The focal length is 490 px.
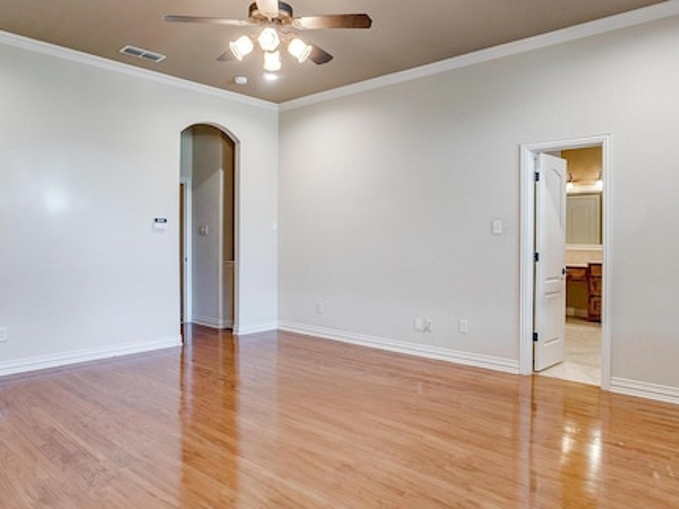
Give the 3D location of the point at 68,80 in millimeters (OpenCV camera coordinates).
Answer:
(-2739, -1753, 4875)

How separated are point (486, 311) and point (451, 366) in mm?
661

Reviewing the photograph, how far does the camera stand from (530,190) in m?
4.71

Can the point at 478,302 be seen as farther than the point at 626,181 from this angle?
Yes

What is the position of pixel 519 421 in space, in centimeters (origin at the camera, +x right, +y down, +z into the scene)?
(129, 120, 358)

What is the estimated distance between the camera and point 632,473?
9.23ft

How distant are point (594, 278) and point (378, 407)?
4.99m

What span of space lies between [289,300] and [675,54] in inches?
196

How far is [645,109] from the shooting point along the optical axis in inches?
158

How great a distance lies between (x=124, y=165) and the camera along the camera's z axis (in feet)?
17.5

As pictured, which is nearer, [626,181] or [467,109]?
[626,181]

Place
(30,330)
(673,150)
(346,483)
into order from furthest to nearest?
(30,330) → (673,150) → (346,483)

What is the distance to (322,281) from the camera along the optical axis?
6422mm

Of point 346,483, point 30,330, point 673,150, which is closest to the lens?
point 346,483

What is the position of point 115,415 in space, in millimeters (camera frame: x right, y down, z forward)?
(-1641, 1177, 3598)

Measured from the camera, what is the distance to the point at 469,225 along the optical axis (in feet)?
16.7

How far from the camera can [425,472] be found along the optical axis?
2.80m

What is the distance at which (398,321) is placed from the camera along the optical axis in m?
5.68

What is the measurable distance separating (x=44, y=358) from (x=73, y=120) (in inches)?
94.4

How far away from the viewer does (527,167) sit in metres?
4.68

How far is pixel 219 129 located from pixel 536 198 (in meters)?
4.11

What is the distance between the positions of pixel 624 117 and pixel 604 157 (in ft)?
1.18
